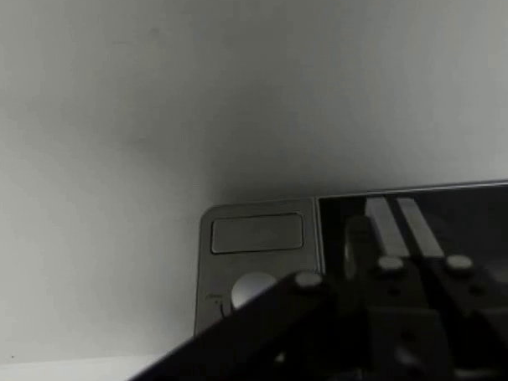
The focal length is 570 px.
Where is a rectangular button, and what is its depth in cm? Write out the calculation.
Location: (251, 234)
Endpoints: (212, 237), (301, 230)
Size in the image = √((301 - 212)² + (237 - 230)²) = 89 px
Actual size ≈ 5.8 cm
Depth = focal length · actual size / size in the image = 570 · 5.8 / 89 = 37.1 cm
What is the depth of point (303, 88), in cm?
32.3
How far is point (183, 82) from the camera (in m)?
0.316
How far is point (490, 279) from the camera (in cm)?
12.3
